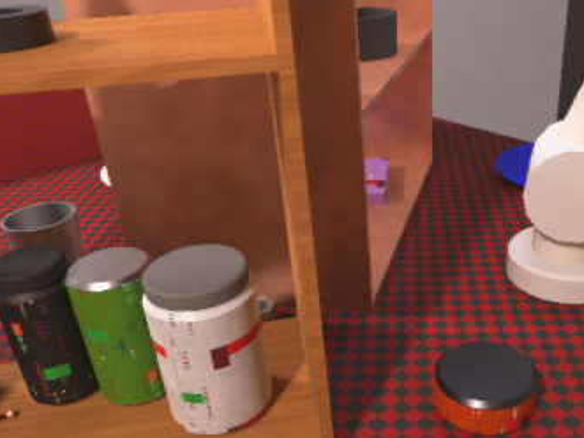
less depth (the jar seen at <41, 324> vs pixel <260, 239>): the jar seen at <41, 324>
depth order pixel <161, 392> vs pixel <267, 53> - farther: pixel <161, 392>
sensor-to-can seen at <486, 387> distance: 48 centimeters
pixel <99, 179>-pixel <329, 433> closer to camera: pixel <329, 433>
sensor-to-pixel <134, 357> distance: 53 centimeters
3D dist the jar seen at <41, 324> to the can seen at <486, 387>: 35 centimeters
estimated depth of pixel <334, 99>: 56 centimeters
